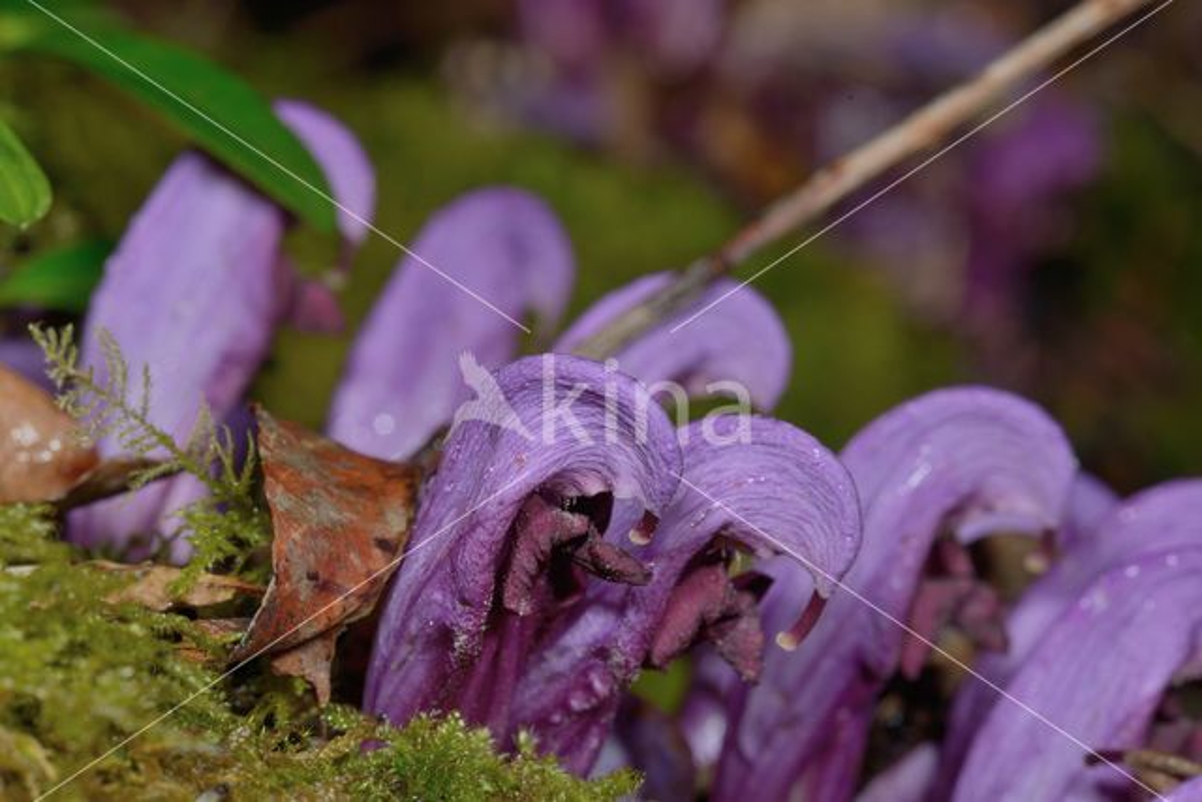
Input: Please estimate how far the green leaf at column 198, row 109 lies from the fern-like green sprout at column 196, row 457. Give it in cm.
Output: 3.4
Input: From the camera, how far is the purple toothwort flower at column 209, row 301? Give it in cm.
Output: 22.0
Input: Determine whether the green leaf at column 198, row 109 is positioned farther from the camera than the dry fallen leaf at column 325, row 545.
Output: Yes.
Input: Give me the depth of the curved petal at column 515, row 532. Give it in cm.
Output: 18.5
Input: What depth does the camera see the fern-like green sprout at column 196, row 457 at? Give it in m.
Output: 0.203
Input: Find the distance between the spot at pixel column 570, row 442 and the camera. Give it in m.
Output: 0.180
